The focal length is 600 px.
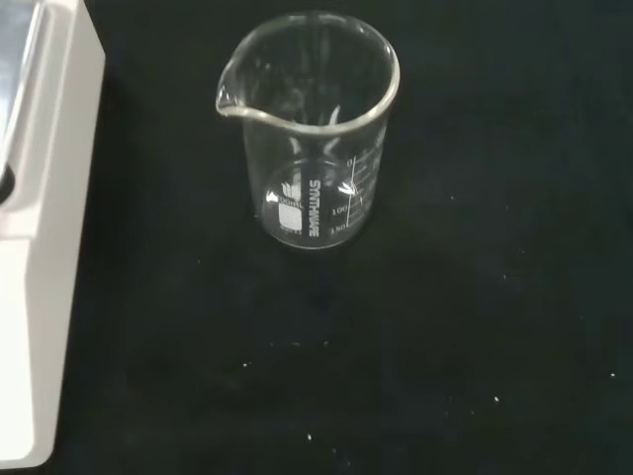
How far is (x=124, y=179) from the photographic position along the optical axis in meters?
0.327

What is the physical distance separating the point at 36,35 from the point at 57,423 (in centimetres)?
17.7

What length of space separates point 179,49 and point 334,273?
0.591 ft

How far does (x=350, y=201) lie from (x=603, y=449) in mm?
155

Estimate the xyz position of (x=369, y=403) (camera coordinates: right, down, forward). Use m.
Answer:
(0.022, 0.074, 0.271)

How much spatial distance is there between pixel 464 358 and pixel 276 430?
9.2 centimetres

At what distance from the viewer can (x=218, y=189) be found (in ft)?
1.068

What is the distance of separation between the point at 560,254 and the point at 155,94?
0.243 meters

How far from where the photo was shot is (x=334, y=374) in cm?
27.7

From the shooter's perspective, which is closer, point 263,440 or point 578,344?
point 263,440

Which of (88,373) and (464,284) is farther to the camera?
(464,284)

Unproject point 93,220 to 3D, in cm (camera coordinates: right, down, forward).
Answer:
(-11.7, -1.0, 31.4)

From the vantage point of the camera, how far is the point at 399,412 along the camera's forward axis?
0.269m

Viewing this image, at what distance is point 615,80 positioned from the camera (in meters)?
0.372

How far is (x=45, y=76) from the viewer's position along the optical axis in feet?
0.936

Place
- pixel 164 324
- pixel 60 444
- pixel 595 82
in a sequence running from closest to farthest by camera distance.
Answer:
pixel 60 444 → pixel 164 324 → pixel 595 82

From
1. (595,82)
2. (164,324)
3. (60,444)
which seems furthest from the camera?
(595,82)

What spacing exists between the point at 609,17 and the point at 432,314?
0.825 ft

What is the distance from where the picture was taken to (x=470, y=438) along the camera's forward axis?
265 mm

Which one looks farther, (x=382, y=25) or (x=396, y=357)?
(x=382, y=25)

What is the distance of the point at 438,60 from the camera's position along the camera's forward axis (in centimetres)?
37.7

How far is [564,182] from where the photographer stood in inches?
13.14

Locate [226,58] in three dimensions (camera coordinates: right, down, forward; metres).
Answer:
(-0.057, -0.111, 0.374)
